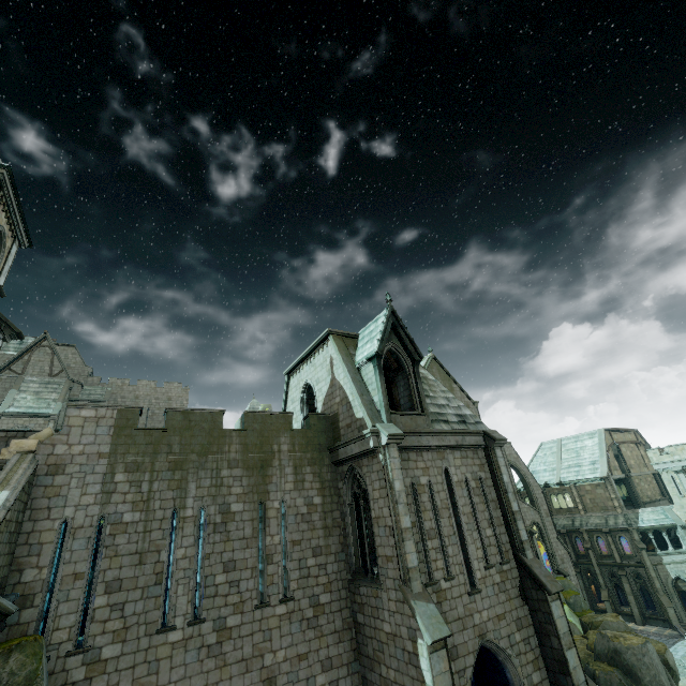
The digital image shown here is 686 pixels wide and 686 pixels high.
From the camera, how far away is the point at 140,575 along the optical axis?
11.4m

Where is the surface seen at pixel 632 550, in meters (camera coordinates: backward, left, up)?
(-38.44, -32.49, -23.24)

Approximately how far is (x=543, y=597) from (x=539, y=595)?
0.59 ft

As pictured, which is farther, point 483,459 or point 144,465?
point 483,459

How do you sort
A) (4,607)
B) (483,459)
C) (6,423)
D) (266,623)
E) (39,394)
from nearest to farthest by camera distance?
(4,607)
(266,623)
(483,459)
(6,423)
(39,394)

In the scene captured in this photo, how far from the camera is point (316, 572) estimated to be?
14125 mm

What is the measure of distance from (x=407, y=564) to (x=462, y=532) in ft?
12.3

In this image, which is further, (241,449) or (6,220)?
(6,220)

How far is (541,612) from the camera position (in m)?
14.0

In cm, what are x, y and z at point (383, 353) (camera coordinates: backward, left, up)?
(-1614, -189, -48)

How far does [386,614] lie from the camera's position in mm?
12352

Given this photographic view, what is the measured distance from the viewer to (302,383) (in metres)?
21.3

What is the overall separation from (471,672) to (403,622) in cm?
332

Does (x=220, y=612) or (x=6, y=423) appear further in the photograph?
(x=6, y=423)

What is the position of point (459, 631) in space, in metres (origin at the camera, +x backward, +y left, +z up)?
(-12.52, -4.24, -10.54)

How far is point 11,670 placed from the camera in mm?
8156

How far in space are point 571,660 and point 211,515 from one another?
14918 millimetres

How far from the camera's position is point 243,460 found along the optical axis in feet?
48.0

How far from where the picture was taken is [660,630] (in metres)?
34.7

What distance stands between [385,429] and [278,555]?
6.60 meters

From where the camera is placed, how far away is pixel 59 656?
32.1ft

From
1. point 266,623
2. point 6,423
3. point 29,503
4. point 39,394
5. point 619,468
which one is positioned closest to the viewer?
point 29,503

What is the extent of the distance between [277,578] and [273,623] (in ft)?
4.47
